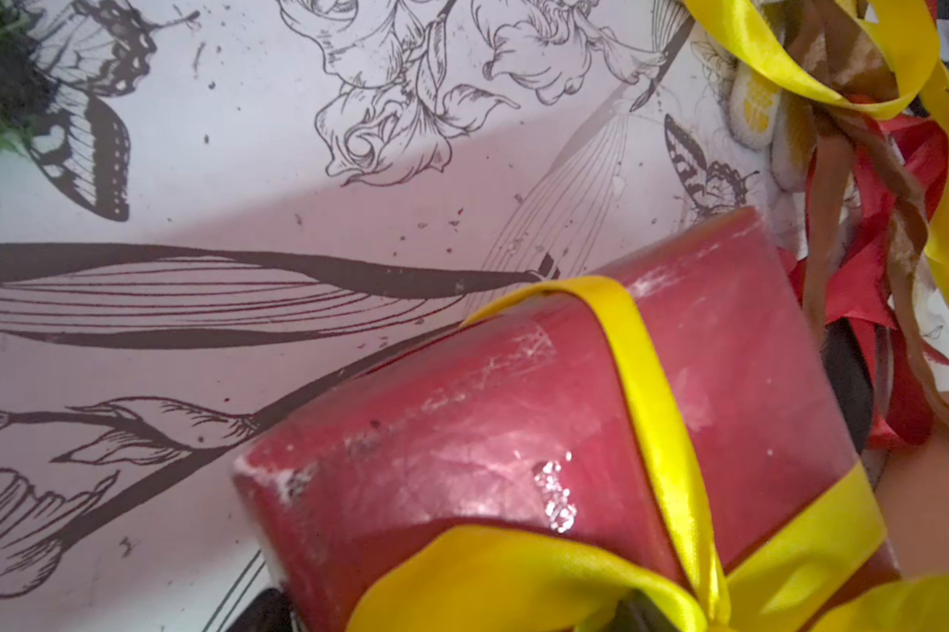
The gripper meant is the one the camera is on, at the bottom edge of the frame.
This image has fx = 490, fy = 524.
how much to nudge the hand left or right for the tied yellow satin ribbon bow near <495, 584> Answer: 0.6 centimetres to the right
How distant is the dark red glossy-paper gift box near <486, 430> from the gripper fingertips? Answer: 3.7 centimetres
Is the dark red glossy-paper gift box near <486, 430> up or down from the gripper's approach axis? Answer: up
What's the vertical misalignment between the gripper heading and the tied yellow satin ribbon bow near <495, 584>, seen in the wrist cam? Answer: 1.9 centimetres up
